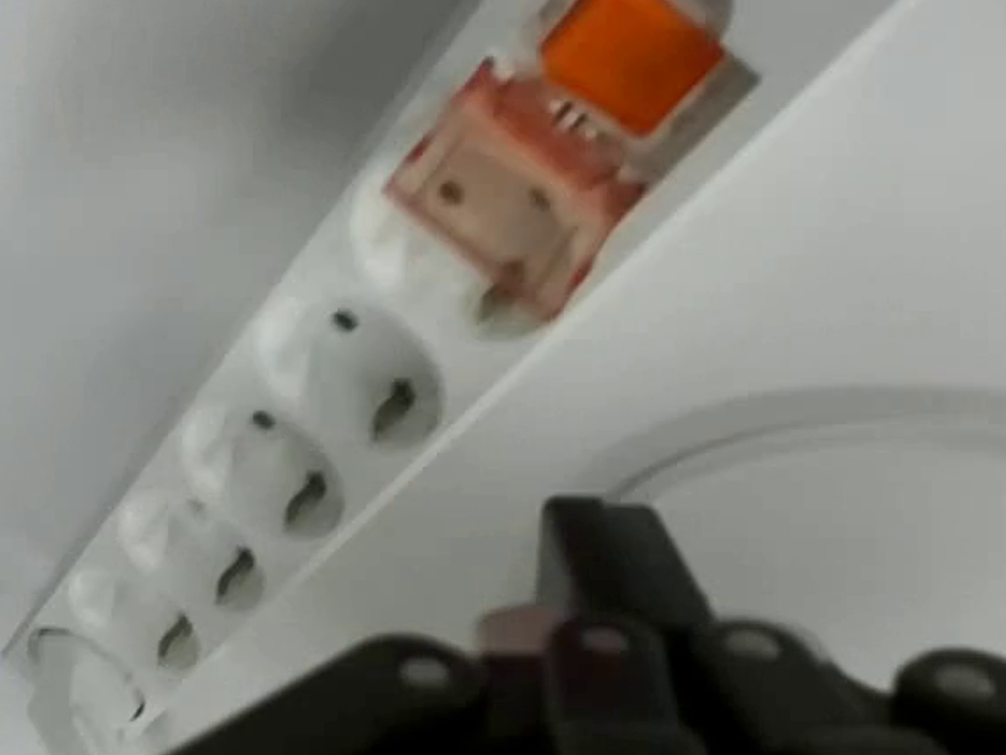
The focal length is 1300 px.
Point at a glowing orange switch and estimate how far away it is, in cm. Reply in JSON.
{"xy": [628, 55], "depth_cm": 19.0}
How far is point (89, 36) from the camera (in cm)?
27.9
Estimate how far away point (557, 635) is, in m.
0.130
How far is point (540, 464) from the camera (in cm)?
30.4
